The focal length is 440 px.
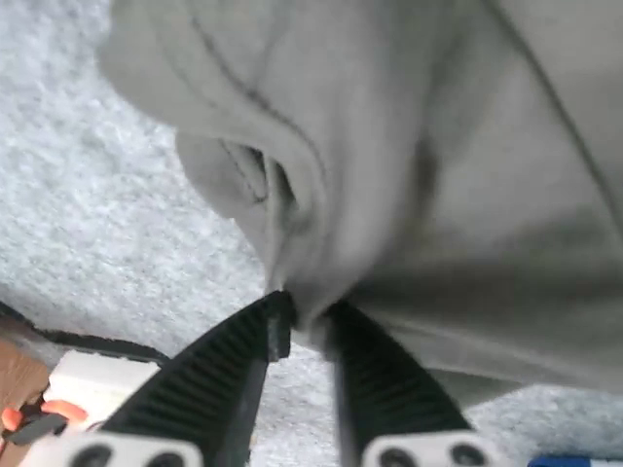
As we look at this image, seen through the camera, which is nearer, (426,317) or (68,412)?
(426,317)

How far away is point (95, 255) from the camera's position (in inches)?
6.15

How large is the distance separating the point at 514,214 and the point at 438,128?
0.085 feet

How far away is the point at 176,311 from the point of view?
0.17 metres

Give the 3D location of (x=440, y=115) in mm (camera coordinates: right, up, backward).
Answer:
(24, 24, -88)

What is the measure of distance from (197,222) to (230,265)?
1.9cm

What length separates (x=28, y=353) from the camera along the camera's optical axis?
0.774 ft

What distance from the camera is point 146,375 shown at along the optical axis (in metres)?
0.20

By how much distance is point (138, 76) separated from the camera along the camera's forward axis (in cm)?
10.0

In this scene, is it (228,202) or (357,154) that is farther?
(228,202)

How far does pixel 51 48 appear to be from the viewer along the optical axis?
0.10 m

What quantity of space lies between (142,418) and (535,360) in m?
0.10

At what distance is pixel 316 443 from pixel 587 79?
211mm

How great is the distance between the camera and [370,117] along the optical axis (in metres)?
0.09

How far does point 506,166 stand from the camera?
0.09 meters

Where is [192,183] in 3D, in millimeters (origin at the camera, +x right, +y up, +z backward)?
(-34, 14, -117)

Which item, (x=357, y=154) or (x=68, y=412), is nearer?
(x=357, y=154)

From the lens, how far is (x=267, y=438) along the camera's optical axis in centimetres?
24.1

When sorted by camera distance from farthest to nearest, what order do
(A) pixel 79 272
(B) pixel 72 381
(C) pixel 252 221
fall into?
(B) pixel 72 381 > (A) pixel 79 272 > (C) pixel 252 221

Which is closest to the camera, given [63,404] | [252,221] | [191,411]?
[191,411]

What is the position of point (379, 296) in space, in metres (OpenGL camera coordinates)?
(0.016, -0.017, -0.121)

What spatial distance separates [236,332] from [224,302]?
51 millimetres

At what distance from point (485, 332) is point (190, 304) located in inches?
4.09
